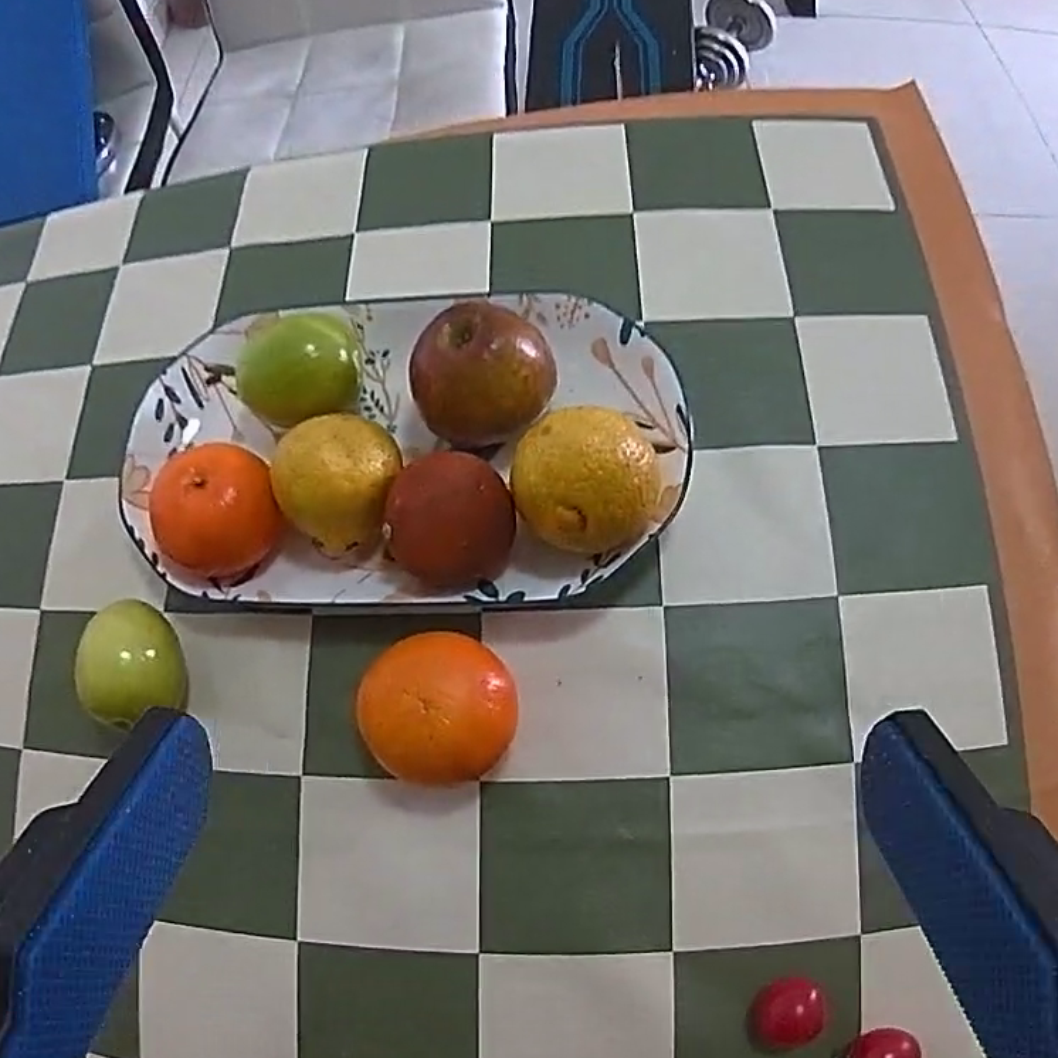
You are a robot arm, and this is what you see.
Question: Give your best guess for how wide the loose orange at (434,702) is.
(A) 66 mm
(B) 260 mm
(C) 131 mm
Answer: A

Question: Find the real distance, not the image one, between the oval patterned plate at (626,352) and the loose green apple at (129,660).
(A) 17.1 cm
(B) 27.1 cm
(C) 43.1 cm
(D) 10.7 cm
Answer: B

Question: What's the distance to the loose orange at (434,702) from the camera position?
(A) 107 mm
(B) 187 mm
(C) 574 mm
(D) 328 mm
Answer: D

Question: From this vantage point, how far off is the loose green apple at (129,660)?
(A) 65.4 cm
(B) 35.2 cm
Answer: B

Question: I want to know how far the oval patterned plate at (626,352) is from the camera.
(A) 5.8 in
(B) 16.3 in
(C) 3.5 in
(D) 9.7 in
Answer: B

